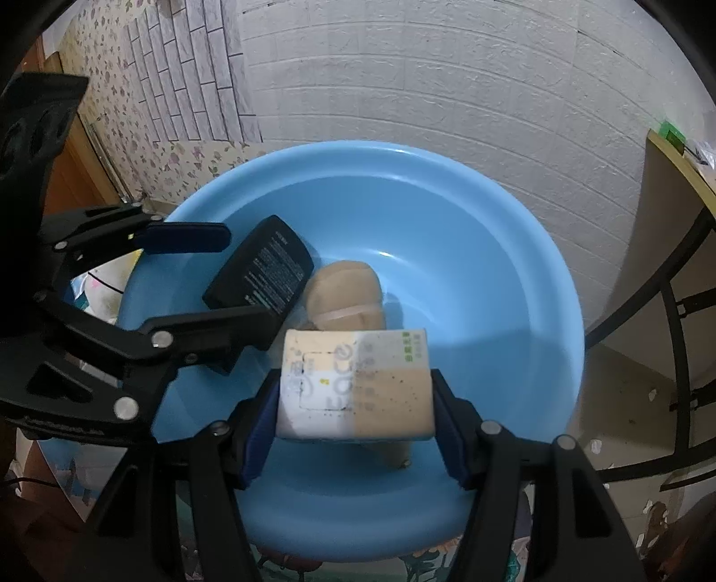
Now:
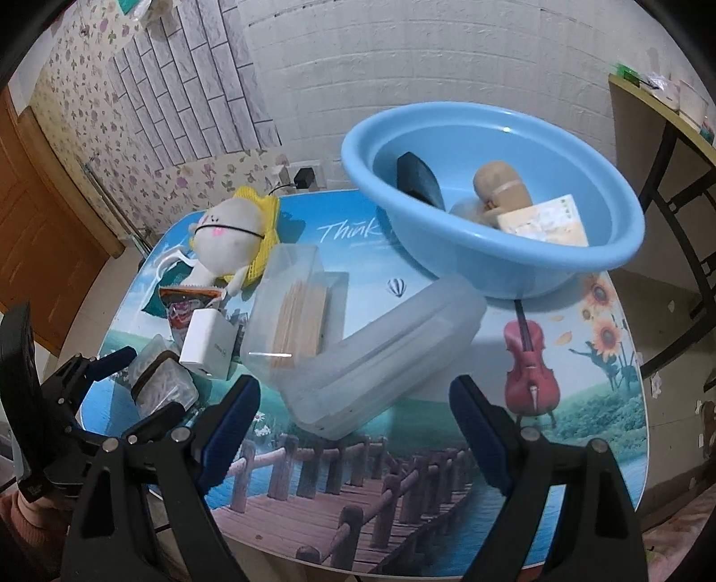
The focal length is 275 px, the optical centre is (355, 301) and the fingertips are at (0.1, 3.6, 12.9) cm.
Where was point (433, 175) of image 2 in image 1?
[301, 249]
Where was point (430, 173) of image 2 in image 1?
[293, 249]
